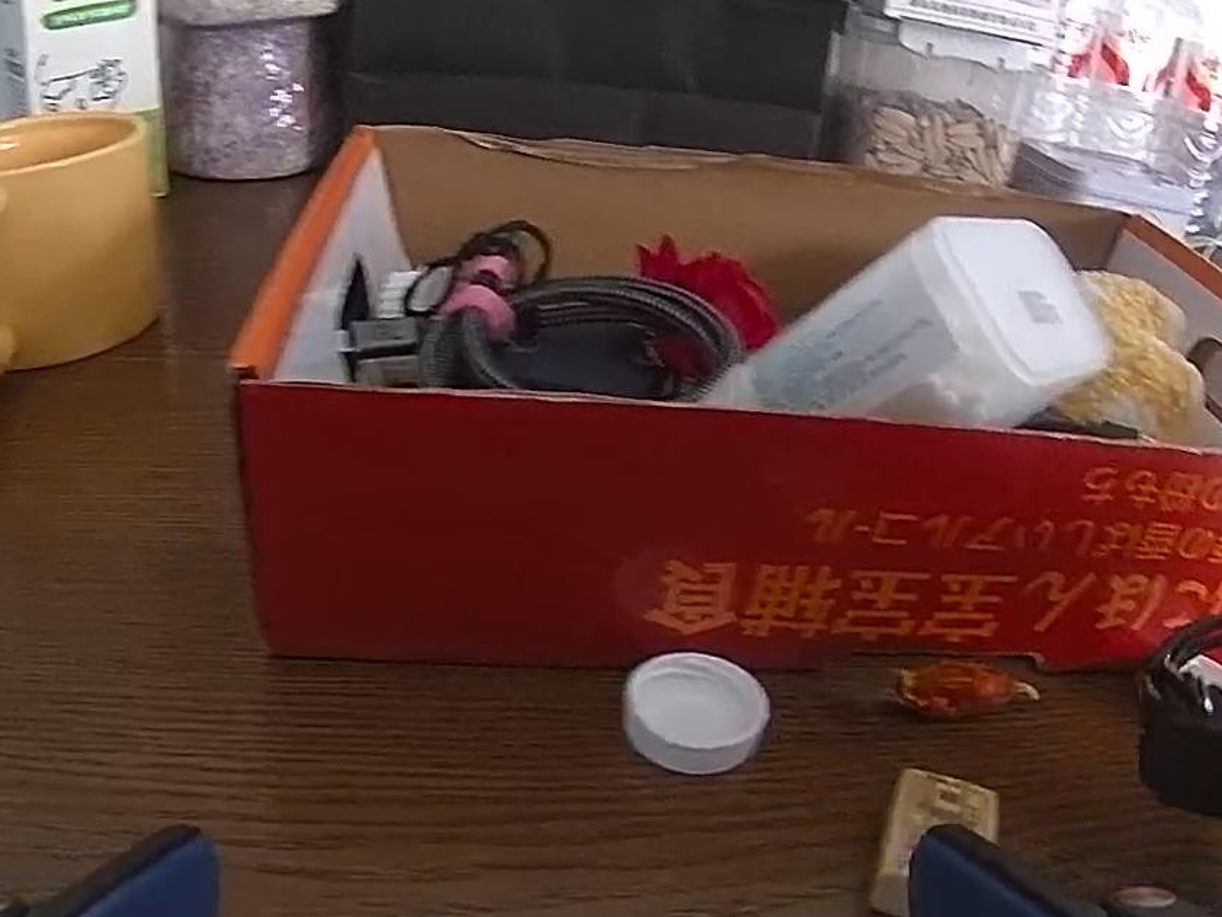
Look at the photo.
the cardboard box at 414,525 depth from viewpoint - 21.7 centimetres
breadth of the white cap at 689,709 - 3.1 centimetres
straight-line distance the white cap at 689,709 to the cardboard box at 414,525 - 6.8 centimetres
